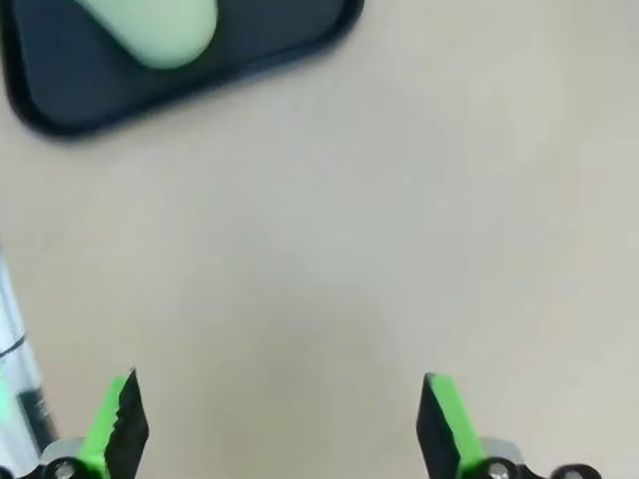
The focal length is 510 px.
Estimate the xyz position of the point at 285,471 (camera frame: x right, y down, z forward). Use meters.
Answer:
(-0.021, 0.158, 0.321)

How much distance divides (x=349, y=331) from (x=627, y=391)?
23.9cm

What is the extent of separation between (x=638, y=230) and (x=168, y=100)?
14.30 inches

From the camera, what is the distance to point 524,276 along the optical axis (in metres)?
0.339

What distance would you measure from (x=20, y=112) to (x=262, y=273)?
205 millimetres

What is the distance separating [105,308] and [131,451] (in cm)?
22.1

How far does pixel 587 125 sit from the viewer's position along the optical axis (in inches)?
13.64

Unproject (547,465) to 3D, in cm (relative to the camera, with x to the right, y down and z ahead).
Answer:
(17.8, 17.1, 33.7)

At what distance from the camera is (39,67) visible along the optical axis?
317mm

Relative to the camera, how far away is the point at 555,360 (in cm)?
34.0

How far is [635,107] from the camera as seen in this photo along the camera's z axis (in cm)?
35.1

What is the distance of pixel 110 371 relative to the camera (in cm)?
31.4

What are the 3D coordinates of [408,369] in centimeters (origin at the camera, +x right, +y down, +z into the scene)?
(6.1, 8.7, 33.1)

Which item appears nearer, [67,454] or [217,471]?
[67,454]

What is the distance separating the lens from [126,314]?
1.040ft

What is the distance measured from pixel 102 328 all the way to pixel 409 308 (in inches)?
8.11

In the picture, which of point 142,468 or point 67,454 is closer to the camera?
point 67,454

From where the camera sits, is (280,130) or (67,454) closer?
(67,454)

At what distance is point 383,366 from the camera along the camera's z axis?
0.330 meters

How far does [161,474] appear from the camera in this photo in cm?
31.3

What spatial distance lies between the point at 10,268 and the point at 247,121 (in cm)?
19.7
